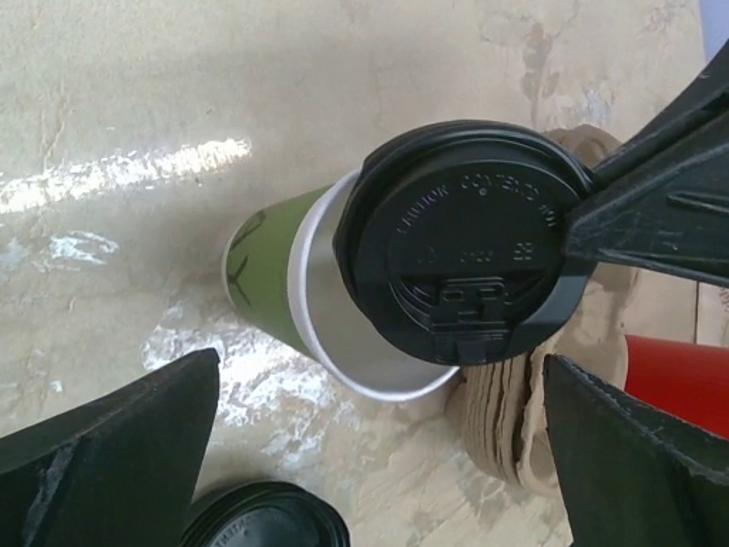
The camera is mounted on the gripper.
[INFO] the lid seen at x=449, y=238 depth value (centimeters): 16.7
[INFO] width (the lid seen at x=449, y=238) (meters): 0.071
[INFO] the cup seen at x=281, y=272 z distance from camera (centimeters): 19.1
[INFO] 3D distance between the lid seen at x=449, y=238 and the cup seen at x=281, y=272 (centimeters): 6.2
